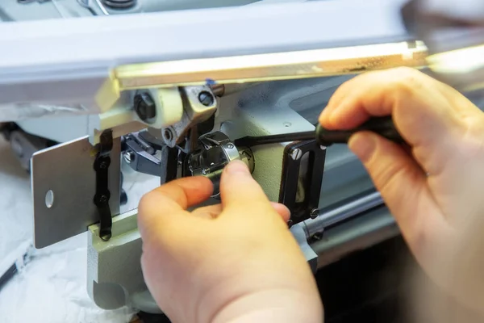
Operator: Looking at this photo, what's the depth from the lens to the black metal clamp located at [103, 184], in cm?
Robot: 54.1
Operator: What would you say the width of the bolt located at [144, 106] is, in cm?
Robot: 1.4
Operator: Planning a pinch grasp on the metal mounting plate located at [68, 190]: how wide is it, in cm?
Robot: 5.8
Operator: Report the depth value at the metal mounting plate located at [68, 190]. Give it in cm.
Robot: 52.9
